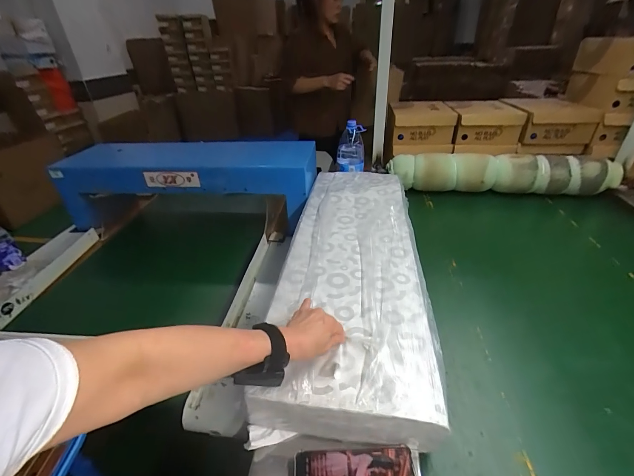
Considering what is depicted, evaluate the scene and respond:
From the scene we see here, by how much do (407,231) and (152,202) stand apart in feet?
3.413

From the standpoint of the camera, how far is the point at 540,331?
0.663 meters

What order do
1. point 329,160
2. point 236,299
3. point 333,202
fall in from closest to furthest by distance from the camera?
point 236,299 < point 333,202 < point 329,160

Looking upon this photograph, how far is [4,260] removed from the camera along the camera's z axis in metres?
0.818

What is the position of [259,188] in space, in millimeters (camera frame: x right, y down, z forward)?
(-187, -161, 1014)

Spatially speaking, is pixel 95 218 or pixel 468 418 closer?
pixel 468 418

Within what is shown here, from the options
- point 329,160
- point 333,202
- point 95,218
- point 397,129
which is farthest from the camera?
point 329,160

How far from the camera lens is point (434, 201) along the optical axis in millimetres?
1237

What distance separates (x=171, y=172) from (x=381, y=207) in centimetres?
65.9

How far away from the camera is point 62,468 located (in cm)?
65.6

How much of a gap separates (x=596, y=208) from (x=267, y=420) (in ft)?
4.133

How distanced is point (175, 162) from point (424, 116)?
1.028m

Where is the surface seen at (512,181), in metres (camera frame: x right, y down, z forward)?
(0.739, -0.213, 1.180)

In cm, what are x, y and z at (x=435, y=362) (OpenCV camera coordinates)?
(18.8, 19.8, 49.7)

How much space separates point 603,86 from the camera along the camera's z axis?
3.875 feet

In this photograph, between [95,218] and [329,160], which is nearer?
[95,218]

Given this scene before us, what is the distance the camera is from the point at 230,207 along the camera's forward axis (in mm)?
1222

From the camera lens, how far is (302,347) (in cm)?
42.6

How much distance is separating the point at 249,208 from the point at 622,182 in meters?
1.350

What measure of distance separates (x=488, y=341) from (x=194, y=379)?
580mm

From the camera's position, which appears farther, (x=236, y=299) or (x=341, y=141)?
(x=341, y=141)

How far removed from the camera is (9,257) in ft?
2.698

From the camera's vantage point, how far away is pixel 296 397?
1.442 ft
